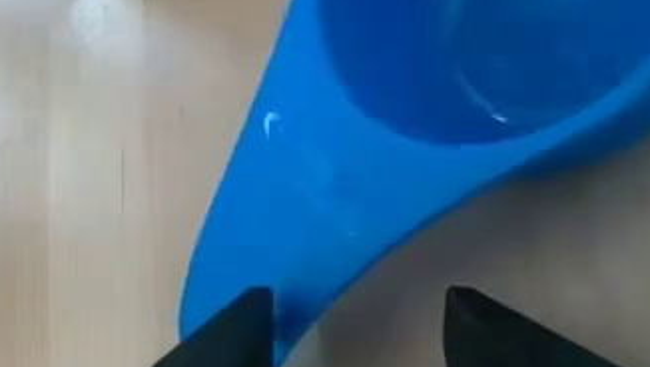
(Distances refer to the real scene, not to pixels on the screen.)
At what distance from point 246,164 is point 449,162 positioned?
3.7 centimetres

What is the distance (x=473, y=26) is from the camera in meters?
0.117

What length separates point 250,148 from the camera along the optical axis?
0.353 feet

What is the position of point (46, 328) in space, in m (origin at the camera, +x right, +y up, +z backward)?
(-0.082, -0.043, -0.184)

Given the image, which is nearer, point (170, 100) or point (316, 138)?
point (316, 138)

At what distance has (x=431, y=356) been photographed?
11.7cm

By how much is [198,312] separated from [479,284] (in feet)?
0.166

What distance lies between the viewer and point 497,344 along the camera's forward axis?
86 mm

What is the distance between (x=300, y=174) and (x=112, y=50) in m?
0.122

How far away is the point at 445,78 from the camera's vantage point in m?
0.115

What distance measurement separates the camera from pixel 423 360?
0.388ft

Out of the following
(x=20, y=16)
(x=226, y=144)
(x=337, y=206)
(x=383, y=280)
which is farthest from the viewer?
(x=20, y=16)

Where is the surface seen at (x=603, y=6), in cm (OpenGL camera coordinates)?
(4.4, 2.8, -10.7)

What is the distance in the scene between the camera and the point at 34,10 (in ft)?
0.765

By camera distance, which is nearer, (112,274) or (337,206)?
(337,206)

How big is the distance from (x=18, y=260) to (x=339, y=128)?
148 mm

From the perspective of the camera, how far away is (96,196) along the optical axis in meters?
0.186

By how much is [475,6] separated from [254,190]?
51 mm

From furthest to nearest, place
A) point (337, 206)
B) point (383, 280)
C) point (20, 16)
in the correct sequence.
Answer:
point (20, 16) > point (383, 280) > point (337, 206)

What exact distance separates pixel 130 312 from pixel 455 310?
96 mm

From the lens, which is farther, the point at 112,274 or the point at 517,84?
the point at 112,274

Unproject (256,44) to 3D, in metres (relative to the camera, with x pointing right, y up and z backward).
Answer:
(-0.018, 0.035, -0.164)

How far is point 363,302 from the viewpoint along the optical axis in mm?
129
